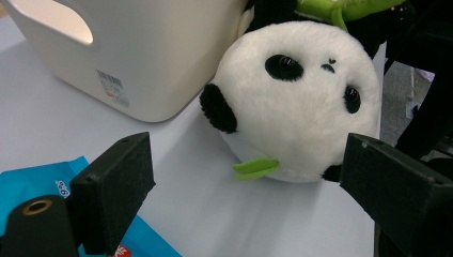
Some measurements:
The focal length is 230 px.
Query: Does the black-and-white panda plush seen at (290,95) measure less than 20 cm from side to side? Write 1 for yes and 0 for no.
Result: 1
Query: Estimate depth: the black-and-white panda plush seen at (290,95). (in cm)
Result: 14.6 cm
